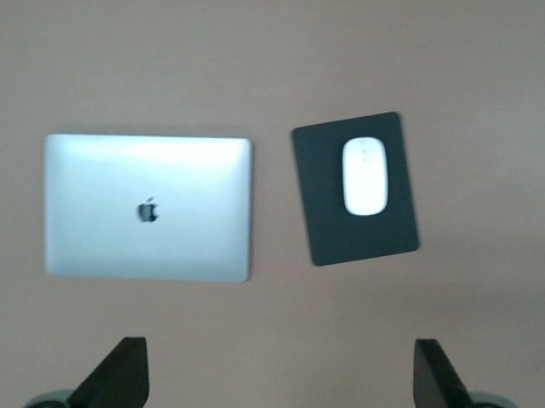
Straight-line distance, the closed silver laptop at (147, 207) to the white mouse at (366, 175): 12.8 inches.
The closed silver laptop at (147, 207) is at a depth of 27.0 inches.
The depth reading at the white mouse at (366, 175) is 25.5 inches.
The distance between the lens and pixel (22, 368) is 28.7 inches.
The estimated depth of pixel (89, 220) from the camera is 27.4 inches.
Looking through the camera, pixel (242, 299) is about 27.2 inches away.
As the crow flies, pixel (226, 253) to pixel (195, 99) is 9.1 inches.
